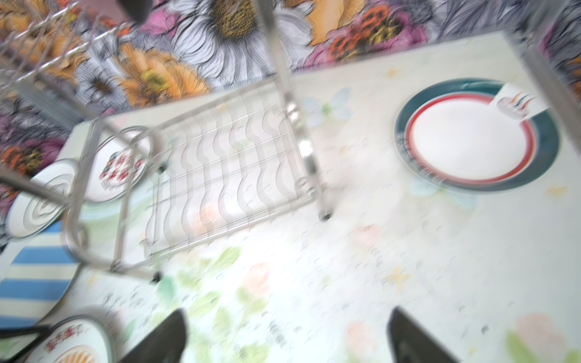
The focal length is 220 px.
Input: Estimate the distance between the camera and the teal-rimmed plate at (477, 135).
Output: 34.9cm
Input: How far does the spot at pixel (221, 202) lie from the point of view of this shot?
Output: 40.6cm
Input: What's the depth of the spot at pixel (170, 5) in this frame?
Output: 45.3cm
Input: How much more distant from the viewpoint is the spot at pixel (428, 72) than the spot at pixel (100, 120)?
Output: 7.5cm
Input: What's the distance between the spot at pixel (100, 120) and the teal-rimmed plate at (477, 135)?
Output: 60.1cm
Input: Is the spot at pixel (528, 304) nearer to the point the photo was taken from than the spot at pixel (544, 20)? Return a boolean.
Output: true
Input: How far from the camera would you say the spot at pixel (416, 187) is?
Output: 33.9cm
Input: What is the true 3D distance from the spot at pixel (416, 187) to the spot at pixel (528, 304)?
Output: 17.1cm
